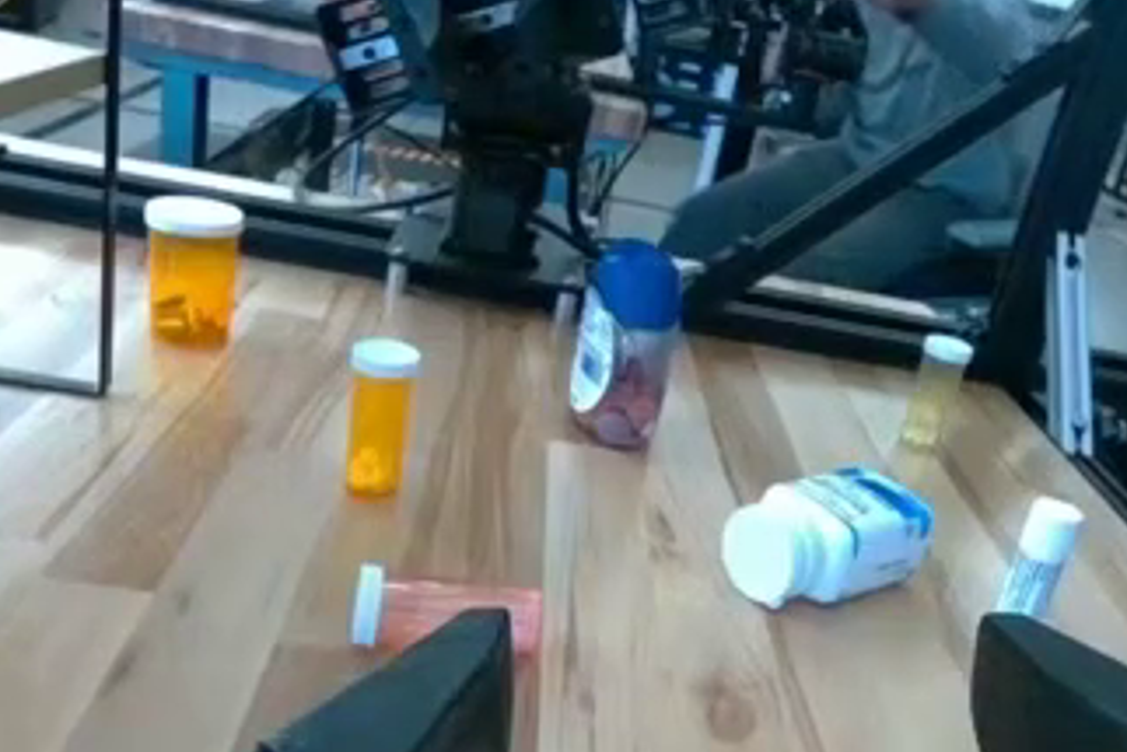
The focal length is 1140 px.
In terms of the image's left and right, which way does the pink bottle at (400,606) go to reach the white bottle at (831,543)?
Right.
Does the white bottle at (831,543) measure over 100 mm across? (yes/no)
No.
